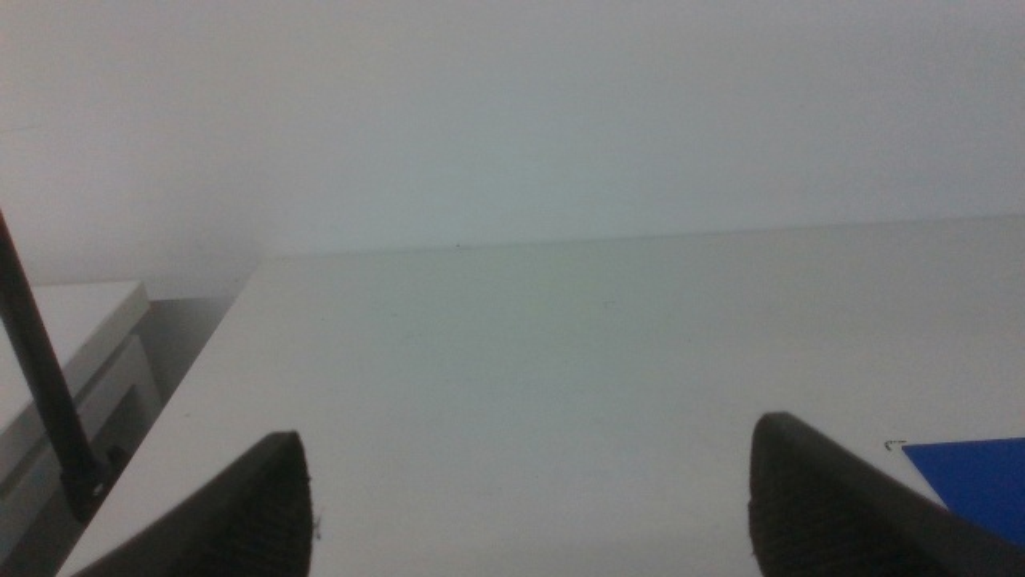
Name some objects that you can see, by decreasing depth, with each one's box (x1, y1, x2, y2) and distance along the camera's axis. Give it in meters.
1. white cabinet: [0, 282, 162, 563]; 0.559 m
2. black metal pole: [0, 212, 111, 523]; 0.442 m
3. blue mat: [903, 438, 1025, 547]; 0.352 m

